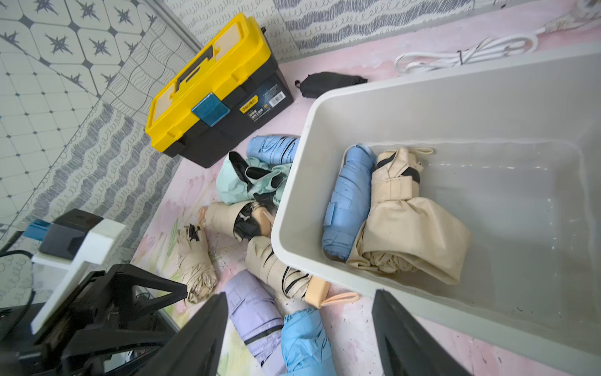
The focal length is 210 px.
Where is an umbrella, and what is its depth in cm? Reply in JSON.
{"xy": [305, 343], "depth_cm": 26.1}
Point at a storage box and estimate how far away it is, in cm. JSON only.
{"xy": [508, 116], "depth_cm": 22.4}
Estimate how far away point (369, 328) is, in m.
0.28
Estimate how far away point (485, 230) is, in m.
0.26
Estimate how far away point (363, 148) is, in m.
0.34
